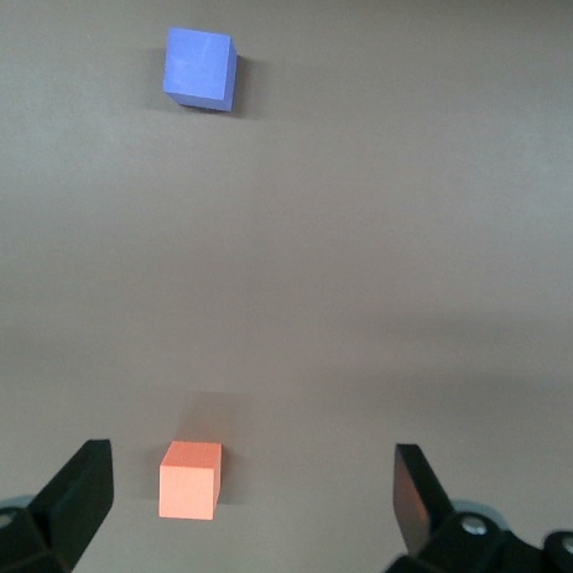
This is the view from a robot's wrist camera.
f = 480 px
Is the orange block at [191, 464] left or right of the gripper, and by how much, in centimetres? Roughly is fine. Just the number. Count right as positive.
-10
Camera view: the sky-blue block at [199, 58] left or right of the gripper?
left
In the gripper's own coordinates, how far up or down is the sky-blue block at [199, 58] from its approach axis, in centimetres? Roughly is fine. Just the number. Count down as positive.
-23
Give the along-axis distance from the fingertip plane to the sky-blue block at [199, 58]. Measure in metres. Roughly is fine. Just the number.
0.32
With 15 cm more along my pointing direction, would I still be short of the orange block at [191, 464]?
Yep
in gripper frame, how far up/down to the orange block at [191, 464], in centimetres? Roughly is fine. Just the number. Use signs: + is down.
19
